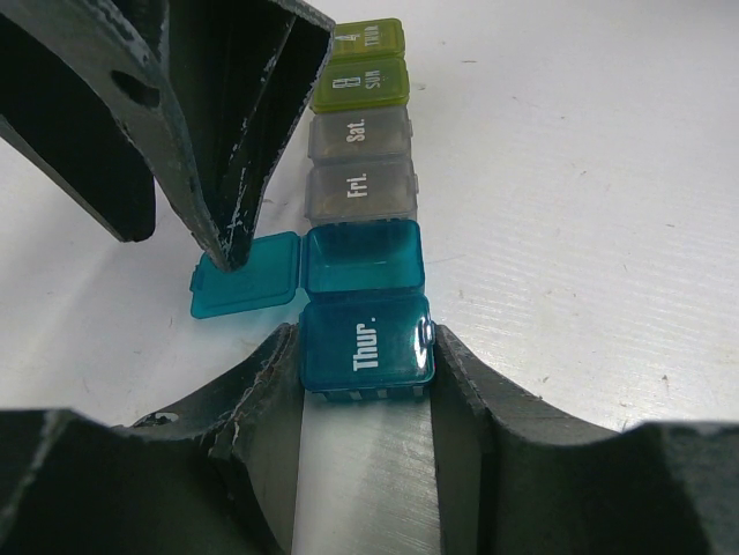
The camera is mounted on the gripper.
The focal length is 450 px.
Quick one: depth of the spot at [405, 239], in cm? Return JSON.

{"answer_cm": 15}

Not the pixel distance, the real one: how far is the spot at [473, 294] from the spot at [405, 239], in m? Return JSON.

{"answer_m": 0.03}

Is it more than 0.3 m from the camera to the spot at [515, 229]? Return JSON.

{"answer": false}

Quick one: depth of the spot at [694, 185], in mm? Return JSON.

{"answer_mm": 173}

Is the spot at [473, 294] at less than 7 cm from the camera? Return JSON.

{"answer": false}

